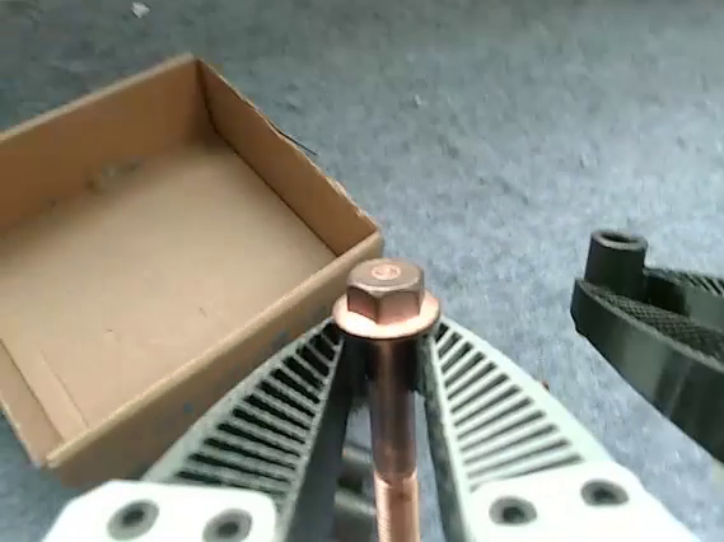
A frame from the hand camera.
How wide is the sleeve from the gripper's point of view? 0.019 meters
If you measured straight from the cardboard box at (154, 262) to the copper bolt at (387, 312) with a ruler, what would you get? 0.216 meters
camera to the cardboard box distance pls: 0.294 meters
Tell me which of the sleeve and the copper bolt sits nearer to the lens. the copper bolt
